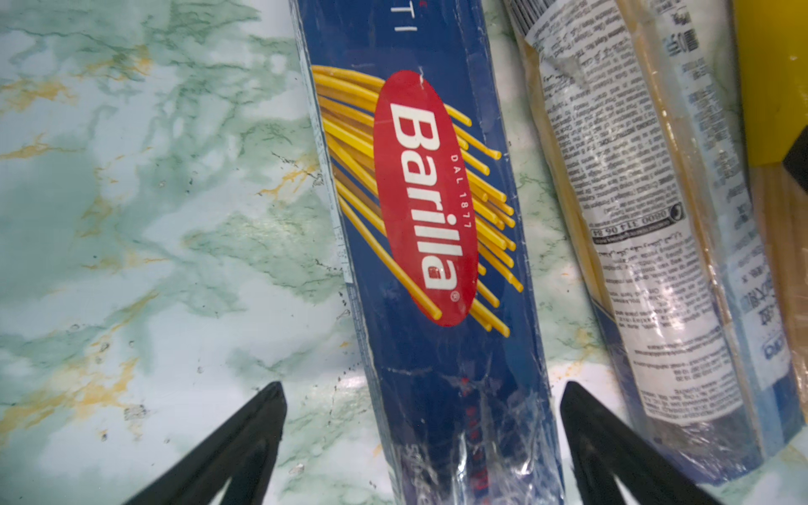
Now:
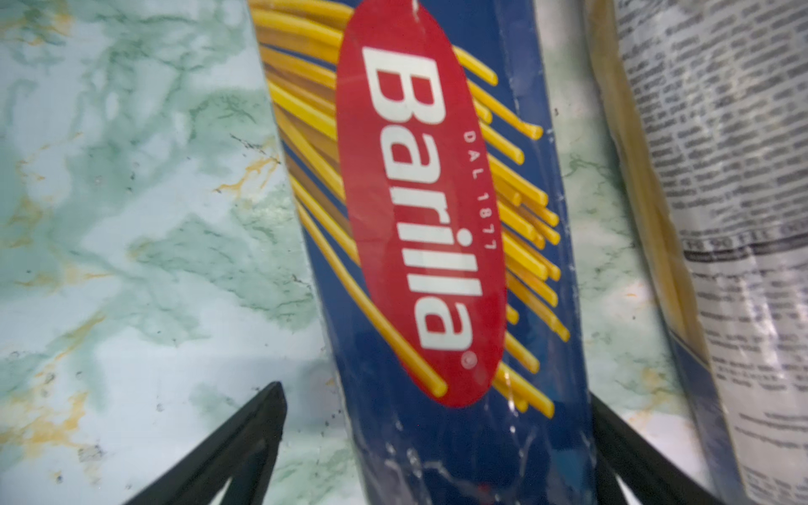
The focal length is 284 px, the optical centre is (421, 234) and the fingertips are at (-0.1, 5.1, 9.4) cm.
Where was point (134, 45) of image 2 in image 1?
[199, 84]
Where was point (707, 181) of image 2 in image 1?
[599, 190]
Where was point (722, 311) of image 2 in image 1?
[617, 277]
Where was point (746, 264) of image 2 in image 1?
[626, 244]
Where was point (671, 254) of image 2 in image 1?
[586, 241]
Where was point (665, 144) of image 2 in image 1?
[575, 166]
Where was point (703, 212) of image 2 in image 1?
[600, 210]
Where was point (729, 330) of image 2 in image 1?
[622, 289]
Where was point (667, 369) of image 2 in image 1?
[592, 329]
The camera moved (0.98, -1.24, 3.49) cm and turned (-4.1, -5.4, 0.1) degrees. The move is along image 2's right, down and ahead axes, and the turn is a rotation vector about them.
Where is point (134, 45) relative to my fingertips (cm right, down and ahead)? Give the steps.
Match in image 1: (199, 84)
Lens distortion: small
With the camera's turn undone = (199, 84) rotated by (4.1, 5.4, -0.1) degrees = (231, 69)
Disparity in x = 231 - 134 = 97 px
Pixels from centre = 231 - 421 = -190 px
Depth = (focal length · move right - pixels from centre · move ahead) / disparity = (284 · 0.98 - (-190) · 3.49) / 97 = (278.32 - (-663.1)) / 97 = 941.42 / 97 = 9.7 cm
Right of the camera ≈ -9.9 cm
Down from the camera ≈ -6.0 cm
Offset = (right, down, depth) - fingertips = (-9.9, -6.0, 9.7) - (-0.1, 5.1, 9.4) = (-9.8, -11.1, 0.3) cm
Between the fingers? no
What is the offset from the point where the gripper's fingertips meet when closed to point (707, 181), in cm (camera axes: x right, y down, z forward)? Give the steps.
Match in image 1: (599, 190)
Lens distortion: small
With the camera's turn undone = (599, 190) rotated by (4.1, 5.4, -0.1) degrees = (642, 165)
Disparity in x = 642 - 707 = -65 px
Pixels from centre = 642 - 421 = 221 px
Depth = (focal length · move right - pixels from centre · move ahead) / disparity = (284 · 0.98 - 221 · 3.49) / (-65) = (278.32 - 771.29) / (-65) = -492.97 / (-65) = 7.6 cm
Right of the camera = (x - centre x) · depth / focal length = (707 - 421) · 7.6 / 284 = 7.7 cm
Down from the camera = (y - centre y) · depth / focal length = (181 - 234) · 7.6 / 284 = -1.4 cm
Offset = (right, down, depth) - fingertips = (7.7, -1.4, 7.6) - (-0.1, 5.1, 9.4) = (7.8, -6.5, -1.8) cm
Between the fingers? no
